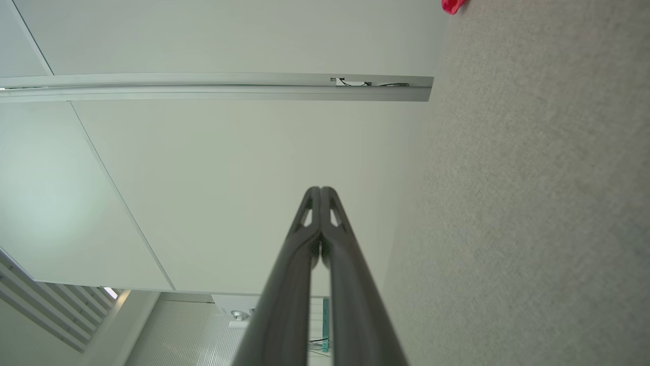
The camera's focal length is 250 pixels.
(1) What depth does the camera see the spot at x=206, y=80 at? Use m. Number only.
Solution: 0.648
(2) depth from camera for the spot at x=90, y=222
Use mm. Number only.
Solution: 985
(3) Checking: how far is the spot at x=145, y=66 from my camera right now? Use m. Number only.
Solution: 0.630
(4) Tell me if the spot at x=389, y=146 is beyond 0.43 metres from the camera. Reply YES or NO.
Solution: YES
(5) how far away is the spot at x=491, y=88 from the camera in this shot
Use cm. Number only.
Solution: 20.7
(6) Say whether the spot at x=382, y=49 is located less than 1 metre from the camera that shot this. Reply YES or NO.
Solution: YES
